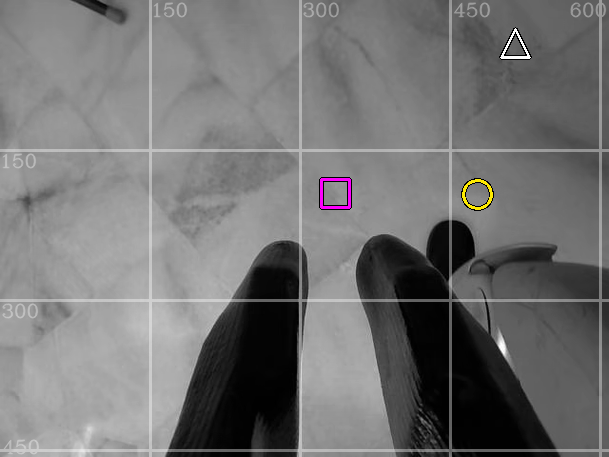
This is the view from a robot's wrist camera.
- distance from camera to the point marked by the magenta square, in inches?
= 26.1
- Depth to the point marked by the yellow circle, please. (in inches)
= 23.9
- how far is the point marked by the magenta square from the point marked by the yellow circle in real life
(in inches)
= 8.9
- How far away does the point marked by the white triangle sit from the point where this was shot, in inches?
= 23.3
